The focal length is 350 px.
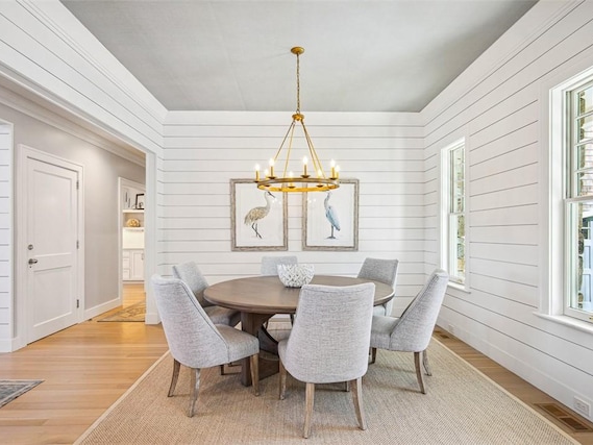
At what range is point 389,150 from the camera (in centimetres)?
470

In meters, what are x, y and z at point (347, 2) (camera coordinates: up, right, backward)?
(1.53, 0.36, -2.42)

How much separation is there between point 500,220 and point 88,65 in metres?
3.72

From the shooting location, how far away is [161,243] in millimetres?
4522

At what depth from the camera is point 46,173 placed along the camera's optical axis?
4.06 m

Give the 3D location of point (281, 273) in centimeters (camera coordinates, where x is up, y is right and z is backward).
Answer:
(-43, -12, -294)

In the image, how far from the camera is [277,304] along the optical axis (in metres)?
2.27

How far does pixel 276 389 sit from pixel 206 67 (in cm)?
294

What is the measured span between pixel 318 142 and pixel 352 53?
5.42 ft

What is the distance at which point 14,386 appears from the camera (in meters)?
2.69

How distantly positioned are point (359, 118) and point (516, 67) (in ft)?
6.88

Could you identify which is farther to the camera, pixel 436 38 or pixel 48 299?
pixel 48 299

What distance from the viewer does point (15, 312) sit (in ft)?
11.6

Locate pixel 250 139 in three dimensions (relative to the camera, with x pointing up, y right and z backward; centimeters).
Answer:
(111, -61, -465)

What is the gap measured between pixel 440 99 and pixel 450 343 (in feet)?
9.03

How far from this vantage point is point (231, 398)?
2486 mm

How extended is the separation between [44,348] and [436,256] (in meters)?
4.44

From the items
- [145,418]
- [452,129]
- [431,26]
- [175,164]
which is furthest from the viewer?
[175,164]

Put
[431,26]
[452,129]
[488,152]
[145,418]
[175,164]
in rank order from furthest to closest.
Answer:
[175,164], [452,129], [488,152], [431,26], [145,418]

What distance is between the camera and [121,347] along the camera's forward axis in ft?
11.7

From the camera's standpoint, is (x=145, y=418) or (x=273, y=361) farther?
(x=273, y=361)

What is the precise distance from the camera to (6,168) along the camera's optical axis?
355 centimetres

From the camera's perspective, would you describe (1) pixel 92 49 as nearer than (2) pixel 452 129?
Yes
